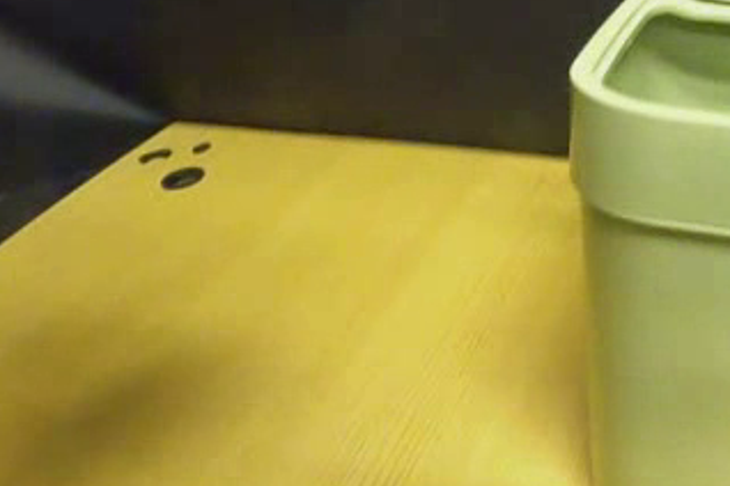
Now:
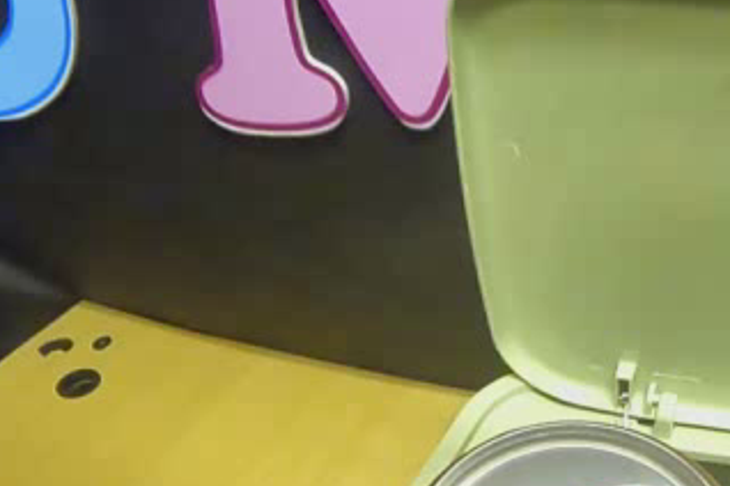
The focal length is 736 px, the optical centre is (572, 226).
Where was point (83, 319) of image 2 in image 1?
[180, 134]
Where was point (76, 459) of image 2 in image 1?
[188, 232]
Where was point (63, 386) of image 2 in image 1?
[166, 182]
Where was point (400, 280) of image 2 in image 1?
[514, 37]
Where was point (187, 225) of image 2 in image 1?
[320, 7]
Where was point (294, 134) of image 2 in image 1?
out of view
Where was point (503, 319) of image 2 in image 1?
out of view
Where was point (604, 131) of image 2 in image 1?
out of view
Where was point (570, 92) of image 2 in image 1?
out of view
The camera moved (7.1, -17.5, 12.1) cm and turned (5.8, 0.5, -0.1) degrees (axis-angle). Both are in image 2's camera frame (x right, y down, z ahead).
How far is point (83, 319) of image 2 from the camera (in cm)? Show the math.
Same point in image 1: (180, 134)
Lens distortion: too large to triangulate
Depth by eye: about 75.3 cm
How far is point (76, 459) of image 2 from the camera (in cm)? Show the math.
Same point in image 1: (188, 232)
Lens distortion: too large to triangulate
Depth by eye: about 53.4 cm
